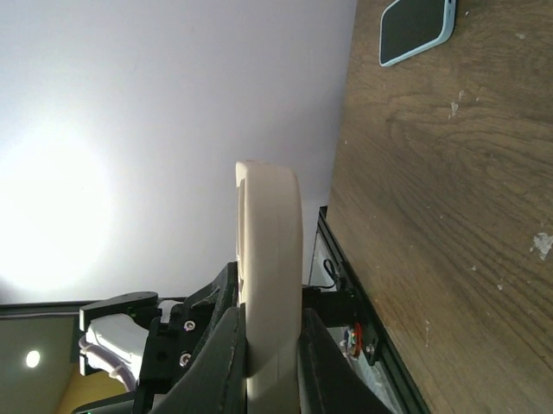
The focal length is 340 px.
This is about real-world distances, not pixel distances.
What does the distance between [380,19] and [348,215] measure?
1.103 feet

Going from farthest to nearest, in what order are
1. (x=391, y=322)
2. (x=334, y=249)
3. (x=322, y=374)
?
(x=334, y=249) > (x=391, y=322) > (x=322, y=374)

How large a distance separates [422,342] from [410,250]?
113 millimetres

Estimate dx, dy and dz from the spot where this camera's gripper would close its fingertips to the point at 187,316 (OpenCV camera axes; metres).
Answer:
(-0.055, 0.032, 0.110)

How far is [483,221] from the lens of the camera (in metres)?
0.310

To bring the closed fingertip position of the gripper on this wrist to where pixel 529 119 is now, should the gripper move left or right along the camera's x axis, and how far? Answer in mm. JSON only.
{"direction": "right", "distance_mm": 198}

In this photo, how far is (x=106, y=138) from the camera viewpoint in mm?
708

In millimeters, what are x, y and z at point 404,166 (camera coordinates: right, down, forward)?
(173, -53, 447)

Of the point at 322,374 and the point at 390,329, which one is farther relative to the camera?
the point at 390,329

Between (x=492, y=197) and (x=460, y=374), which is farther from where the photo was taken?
(x=460, y=374)

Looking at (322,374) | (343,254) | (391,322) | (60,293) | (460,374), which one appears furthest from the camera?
(60,293)

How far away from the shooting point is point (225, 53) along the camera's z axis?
66.9 centimetres

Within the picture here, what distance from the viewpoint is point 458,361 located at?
0.345 metres

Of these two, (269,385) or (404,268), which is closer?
(269,385)

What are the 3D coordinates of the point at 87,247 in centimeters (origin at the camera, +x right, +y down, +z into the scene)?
(-45.8, 9.9, 82.0)

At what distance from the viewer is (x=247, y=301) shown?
0.074 m

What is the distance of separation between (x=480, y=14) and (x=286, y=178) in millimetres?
344

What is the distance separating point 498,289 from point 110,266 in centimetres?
83.9

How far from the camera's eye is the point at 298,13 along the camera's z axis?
0.654 m

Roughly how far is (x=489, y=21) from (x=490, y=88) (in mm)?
60

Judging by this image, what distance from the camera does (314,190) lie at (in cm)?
83.9

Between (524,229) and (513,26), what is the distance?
6.59 inches

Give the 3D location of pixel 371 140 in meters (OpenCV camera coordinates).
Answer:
(0.157, -0.109, 0.548)

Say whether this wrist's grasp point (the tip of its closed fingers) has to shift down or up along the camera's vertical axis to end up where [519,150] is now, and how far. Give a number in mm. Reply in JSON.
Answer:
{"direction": "up", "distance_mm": 80}

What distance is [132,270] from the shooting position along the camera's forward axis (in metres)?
0.873

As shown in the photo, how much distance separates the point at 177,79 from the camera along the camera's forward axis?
0.677m

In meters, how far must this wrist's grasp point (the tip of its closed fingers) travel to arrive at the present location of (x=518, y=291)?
0.267
